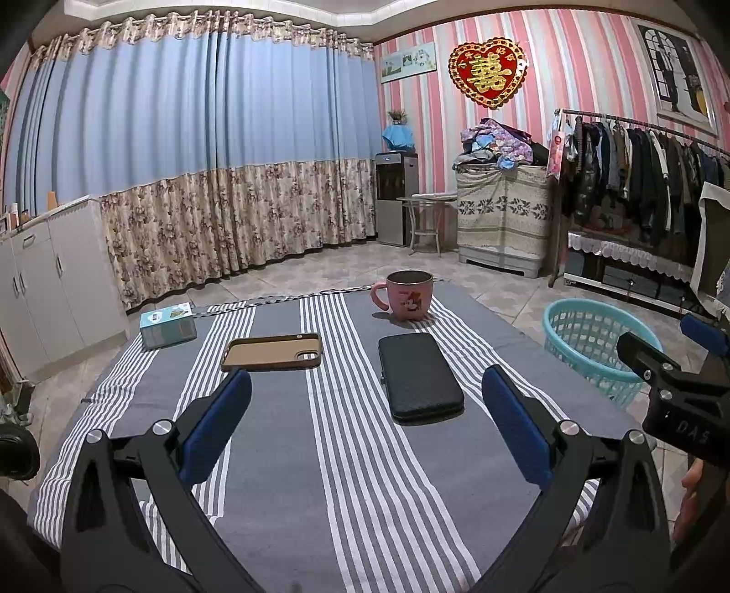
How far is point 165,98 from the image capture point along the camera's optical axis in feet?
4.602

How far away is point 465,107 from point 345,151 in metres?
1.345

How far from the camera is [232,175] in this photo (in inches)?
81.30

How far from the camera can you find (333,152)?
2.663m

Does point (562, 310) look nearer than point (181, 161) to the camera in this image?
Yes

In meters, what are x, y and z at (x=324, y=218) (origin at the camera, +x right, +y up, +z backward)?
(-0.421, 0.751, -2.848)

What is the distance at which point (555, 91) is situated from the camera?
1535 mm

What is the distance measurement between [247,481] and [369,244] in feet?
9.823

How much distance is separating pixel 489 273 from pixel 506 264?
17.2cm

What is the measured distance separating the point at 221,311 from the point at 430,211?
2558 millimetres

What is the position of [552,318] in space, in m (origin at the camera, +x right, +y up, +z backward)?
(0.341, -0.051, -0.429)

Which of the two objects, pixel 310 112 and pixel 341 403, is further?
pixel 310 112

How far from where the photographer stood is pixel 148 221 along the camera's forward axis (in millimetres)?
1647

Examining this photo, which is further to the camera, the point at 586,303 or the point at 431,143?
the point at 431,143

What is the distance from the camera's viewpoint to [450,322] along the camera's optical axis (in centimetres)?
45.0

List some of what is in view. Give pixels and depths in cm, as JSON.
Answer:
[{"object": "striped worktop", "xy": [347, 479], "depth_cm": 20.0}]

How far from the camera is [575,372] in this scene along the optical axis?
0.289 m

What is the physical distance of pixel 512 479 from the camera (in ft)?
0.577
